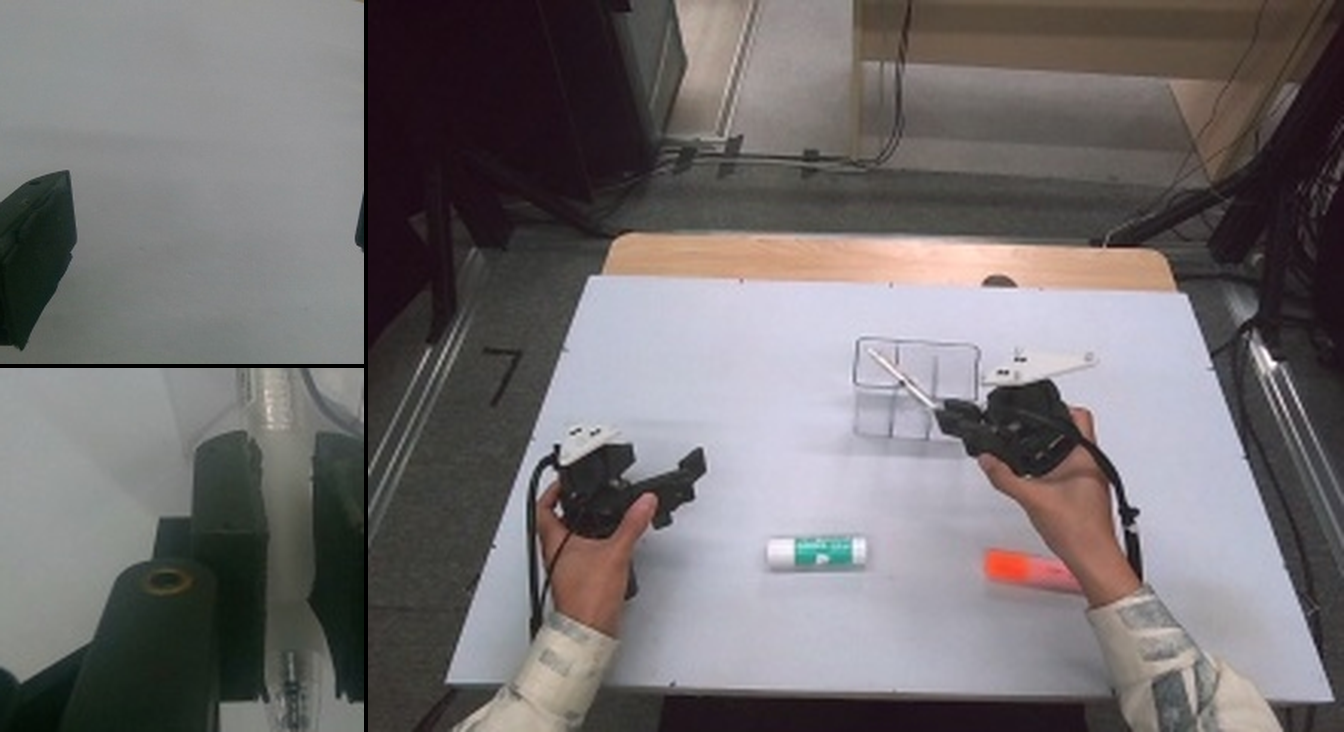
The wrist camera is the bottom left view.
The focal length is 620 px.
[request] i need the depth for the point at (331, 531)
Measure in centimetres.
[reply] It's about 9 centimetres away.
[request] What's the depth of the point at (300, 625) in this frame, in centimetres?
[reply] It's 9 centimetres away.
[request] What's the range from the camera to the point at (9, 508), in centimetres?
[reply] 24 centimetres or so.
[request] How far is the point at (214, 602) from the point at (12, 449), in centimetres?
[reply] About 20 centimetres.
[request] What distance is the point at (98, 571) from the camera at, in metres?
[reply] It's roughly 0.22 metres from the lens.
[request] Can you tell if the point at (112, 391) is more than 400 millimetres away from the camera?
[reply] No.
